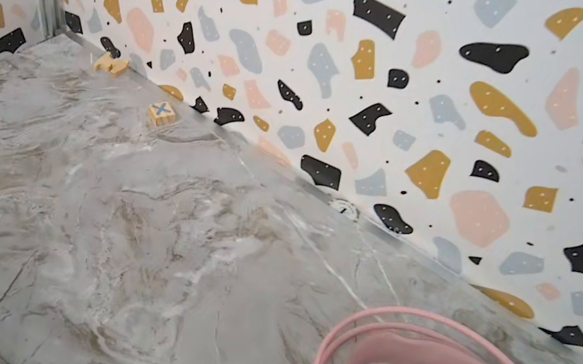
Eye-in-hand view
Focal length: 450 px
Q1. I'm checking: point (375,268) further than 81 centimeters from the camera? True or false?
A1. false

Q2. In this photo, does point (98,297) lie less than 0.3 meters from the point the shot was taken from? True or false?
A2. false

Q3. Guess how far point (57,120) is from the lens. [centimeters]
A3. 55.7 centimeters

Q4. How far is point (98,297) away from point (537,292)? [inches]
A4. 17.8 inches

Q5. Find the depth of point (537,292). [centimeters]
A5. 54.9 centimeters

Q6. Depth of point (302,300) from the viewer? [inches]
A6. 18.6 inches

